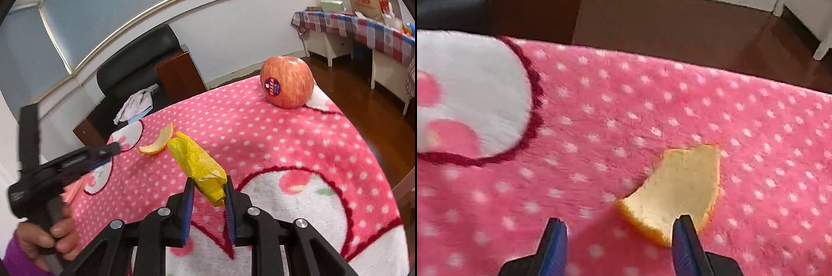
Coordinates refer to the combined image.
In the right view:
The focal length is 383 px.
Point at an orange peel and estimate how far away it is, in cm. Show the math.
Pixel: (678, 196)
Edge pixels: (654, 166), (709, 218)
Size in pixels = √((709 - 654)² + (218 - 166)²) = 76 px
Real size ≈ 4.2 cm
Depth = focal length · real size / size in pixels = 383 · 4.2 / 76 = 21.2 cm
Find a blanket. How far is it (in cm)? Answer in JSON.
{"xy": [601, 109], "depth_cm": 24.2}
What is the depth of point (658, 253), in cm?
18.6
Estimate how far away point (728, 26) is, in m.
1.545
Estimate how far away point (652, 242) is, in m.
0.189
